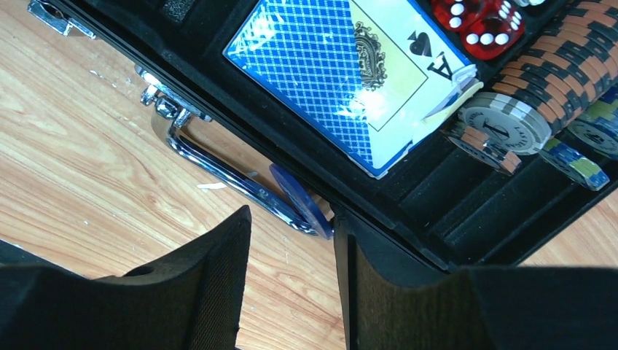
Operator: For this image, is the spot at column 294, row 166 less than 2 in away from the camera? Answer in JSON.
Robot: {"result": false}
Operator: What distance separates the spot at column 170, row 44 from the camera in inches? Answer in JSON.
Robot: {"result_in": 4.5}
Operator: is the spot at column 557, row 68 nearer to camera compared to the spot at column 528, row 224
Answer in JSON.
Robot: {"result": true}
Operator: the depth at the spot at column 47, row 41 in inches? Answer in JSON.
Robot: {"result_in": 5.5}
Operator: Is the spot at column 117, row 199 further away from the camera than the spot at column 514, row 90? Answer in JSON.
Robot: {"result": true}
